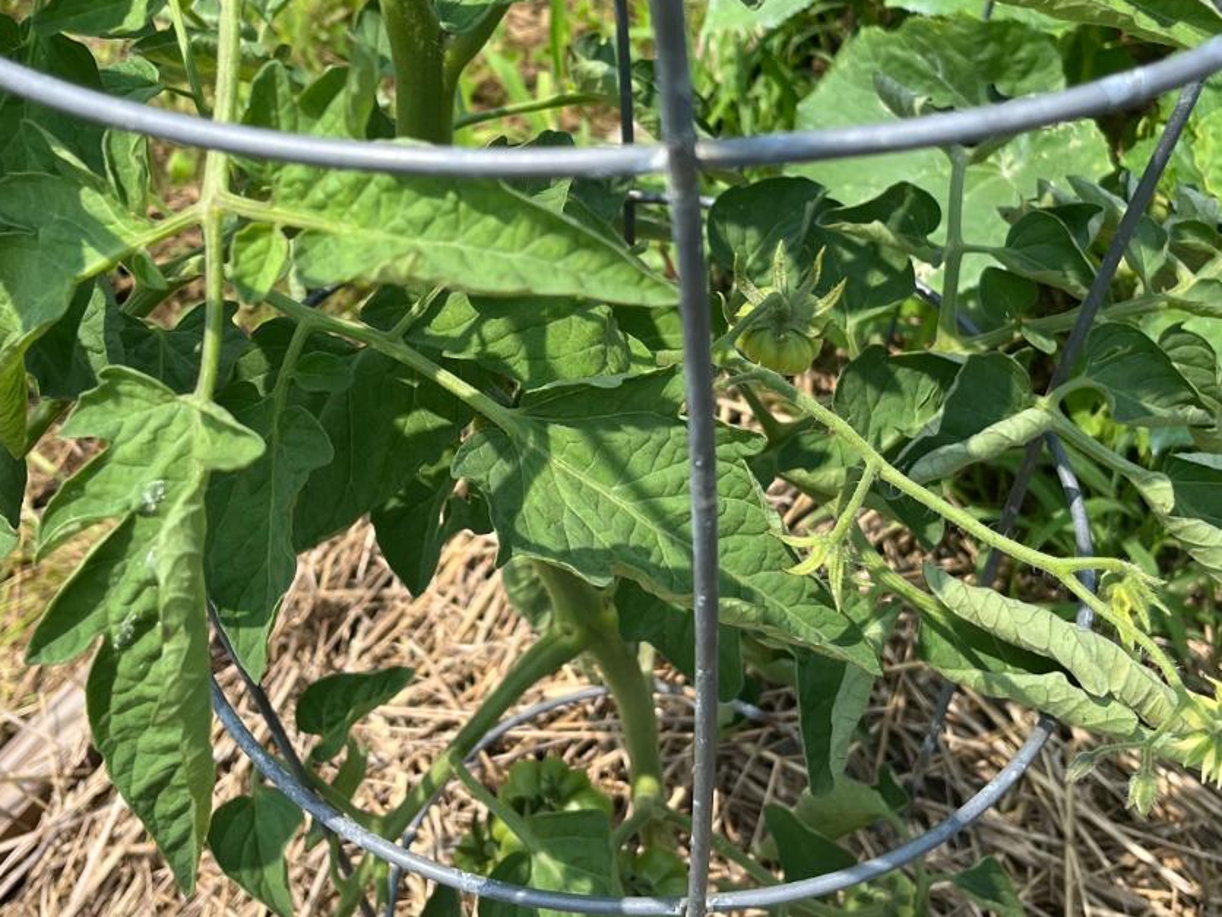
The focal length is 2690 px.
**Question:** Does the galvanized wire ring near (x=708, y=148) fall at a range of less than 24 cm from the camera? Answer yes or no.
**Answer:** No.

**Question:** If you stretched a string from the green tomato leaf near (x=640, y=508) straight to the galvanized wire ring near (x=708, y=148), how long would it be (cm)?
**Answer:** 12.3

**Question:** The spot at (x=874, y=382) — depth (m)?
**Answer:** 0.646

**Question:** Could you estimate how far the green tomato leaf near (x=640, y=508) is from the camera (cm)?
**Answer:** 56.4

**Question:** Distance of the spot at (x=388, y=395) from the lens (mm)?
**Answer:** 622

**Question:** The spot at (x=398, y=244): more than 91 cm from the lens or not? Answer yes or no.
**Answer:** No.

